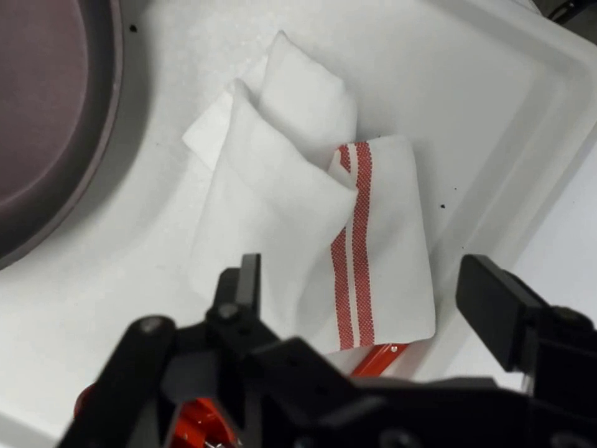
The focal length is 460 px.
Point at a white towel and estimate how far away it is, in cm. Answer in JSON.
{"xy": [347, 279], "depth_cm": 29.9}
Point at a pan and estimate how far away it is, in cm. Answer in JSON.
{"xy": [2, 86], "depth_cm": 30.9}
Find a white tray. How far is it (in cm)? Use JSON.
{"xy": [474, 78], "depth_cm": 31.0}
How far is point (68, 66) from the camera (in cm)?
30.7
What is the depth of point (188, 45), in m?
0.308
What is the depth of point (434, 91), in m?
0.313
